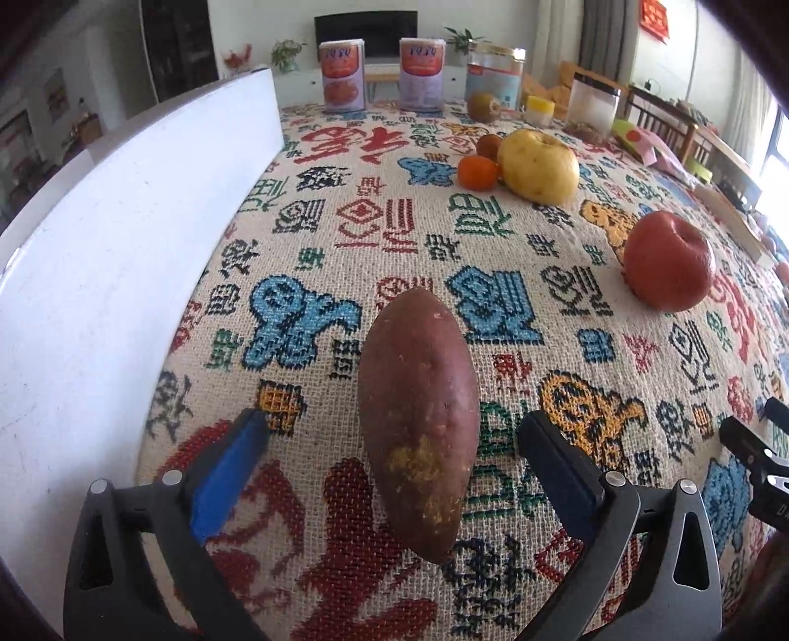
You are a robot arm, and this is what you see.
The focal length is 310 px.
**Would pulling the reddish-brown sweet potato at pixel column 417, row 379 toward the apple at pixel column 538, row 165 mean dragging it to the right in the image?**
yes

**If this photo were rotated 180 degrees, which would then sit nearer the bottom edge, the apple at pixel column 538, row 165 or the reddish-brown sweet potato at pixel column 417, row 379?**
the apple

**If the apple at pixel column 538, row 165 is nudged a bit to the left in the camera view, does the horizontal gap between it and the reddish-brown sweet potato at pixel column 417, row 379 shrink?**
yes

